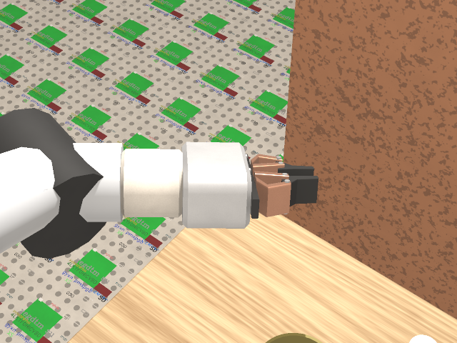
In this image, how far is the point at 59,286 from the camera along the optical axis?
6.748 feet

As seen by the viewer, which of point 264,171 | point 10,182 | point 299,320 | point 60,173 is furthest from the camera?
point 299,320

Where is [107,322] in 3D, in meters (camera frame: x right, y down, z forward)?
(-0.138, 0.172, 0.908)

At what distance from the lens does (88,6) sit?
2.83 m

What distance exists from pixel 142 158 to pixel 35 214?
0.12 m

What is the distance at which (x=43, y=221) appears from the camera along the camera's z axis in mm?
627

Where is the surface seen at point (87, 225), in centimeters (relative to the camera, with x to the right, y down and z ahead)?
(-12.3, 4.7, 69.2)

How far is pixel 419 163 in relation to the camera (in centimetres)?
100.9

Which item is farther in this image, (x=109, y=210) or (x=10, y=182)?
(x=109, y=210)

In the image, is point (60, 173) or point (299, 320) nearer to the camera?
point (60, 173)

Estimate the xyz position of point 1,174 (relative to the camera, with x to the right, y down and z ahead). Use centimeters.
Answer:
(-16.4, 0.2, 57.2)

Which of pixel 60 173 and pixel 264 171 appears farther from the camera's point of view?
pixel 264 171

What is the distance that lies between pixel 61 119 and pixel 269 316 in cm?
167.5

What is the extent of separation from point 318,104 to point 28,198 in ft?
1.83

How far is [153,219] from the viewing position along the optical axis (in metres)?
2.20

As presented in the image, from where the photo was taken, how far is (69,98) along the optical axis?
8.269 ft

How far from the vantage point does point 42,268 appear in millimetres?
2095

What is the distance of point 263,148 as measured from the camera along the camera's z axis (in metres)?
2.38

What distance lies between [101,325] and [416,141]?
1.450 ft

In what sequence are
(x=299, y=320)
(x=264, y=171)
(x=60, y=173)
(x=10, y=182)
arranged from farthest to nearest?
(x=299, y=320) → (x=264, y=171) → (x=60, y=173) → (x=10, y=182)

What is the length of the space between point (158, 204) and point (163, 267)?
0.29 m

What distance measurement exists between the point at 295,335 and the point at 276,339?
0.02 metres

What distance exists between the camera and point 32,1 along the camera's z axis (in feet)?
9.36
